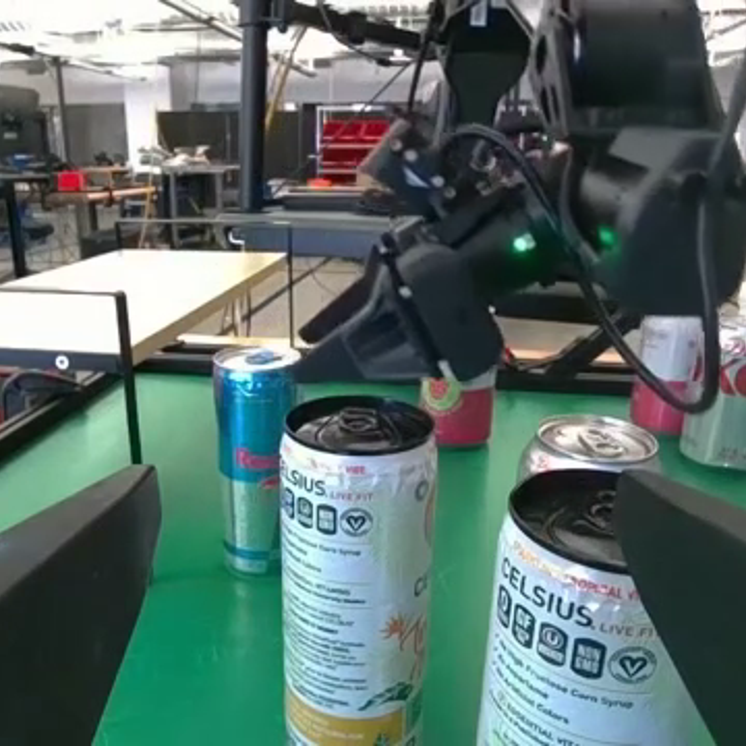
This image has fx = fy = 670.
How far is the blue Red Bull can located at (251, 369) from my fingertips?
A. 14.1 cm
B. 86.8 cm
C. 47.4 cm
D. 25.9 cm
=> D.
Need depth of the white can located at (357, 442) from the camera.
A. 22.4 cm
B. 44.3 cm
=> A.
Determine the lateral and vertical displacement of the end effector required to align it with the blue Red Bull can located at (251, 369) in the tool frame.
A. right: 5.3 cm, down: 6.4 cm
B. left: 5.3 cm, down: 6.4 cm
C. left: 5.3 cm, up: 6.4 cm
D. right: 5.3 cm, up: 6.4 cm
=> B.
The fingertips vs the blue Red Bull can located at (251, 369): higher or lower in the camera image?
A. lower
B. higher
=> A.
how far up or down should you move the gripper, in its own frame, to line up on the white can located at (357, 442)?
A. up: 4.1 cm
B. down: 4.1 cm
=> B.
